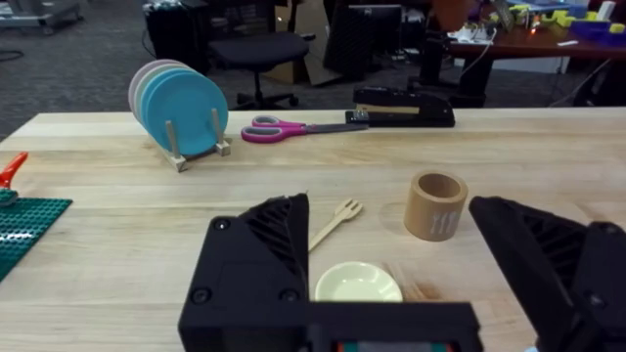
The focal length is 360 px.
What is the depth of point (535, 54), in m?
1.300
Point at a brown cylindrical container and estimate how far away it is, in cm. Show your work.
Location: (436, 204)
Opposite edges: (426, 240), (442, 173)
Apparent size = √((442 - 426)² + (240 - 173)²) = 69 px
Physical size ≈ 7.7 cm
Depth = focal length × physical size / apparent size = 360 × 7.7 / 69 = 40.2 cm
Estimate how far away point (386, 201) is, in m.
0.451
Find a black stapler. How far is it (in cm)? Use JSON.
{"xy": [403, 106], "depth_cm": 59.1}
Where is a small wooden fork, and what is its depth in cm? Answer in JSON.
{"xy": [334, 222], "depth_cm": 41.5}
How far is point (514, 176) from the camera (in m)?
0.491
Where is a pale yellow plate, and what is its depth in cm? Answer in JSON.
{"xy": [357, 284], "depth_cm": 34.6}
